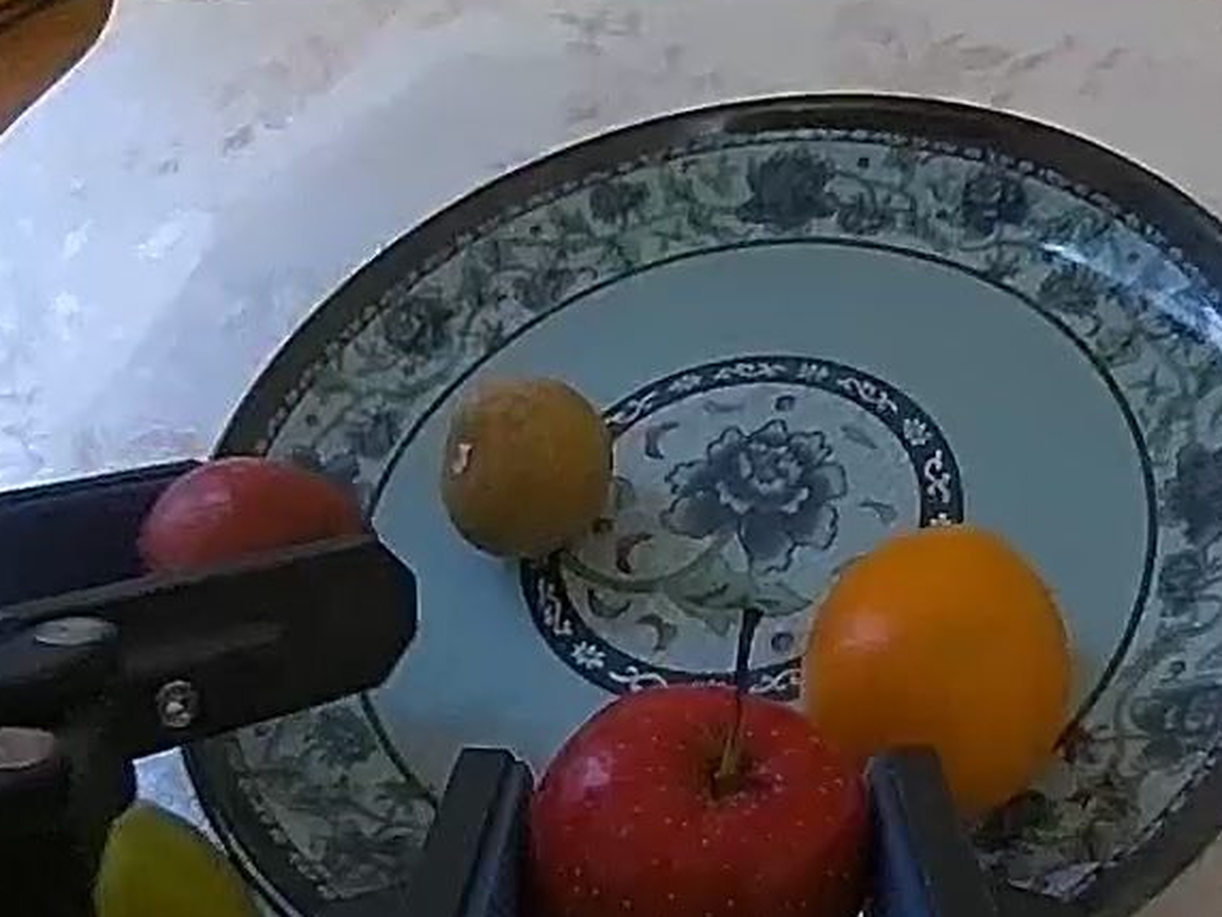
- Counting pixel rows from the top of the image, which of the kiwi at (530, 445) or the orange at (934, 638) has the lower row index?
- The kiwi.
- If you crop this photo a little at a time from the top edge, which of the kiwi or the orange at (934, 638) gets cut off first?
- The kiwi.
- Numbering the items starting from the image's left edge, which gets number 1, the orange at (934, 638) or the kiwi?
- The kiwi.
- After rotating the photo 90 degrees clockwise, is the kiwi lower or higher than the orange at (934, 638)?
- Higher.
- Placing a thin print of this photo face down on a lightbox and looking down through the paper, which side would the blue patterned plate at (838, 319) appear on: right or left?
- Left.
